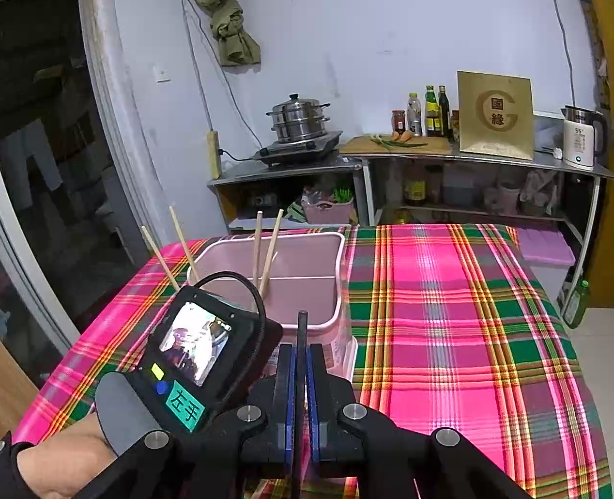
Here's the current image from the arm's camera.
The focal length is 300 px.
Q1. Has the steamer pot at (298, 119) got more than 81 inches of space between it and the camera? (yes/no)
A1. No

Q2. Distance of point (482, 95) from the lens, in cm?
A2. Approximately 80.7 centimetres.

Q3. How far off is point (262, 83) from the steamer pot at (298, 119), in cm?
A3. I'd say 49.8 centimetres.

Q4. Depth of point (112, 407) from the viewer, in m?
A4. It's 0.132 metres away.

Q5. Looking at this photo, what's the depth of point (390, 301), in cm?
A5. I'd estimate 38.7 centimetres.

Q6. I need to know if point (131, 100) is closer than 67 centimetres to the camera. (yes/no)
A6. No

